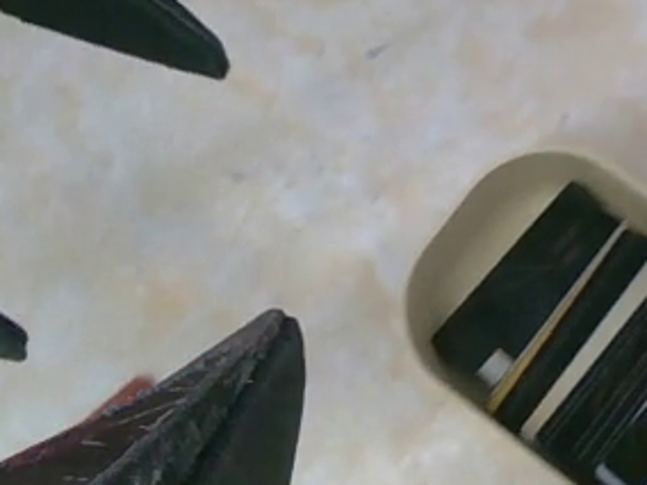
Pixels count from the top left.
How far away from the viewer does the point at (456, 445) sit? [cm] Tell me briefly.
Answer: 38.1 cm.
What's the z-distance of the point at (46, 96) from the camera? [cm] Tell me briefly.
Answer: About 49.1 cm from the camera.
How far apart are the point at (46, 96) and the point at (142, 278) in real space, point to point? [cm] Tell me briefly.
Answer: Estimated: 10.7 cm.
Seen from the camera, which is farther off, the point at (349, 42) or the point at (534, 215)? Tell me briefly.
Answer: The point at (349, 42) is further away.
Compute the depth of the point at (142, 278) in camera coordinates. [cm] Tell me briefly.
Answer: Around 44.8 cm.
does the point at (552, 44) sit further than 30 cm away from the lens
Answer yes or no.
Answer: yes
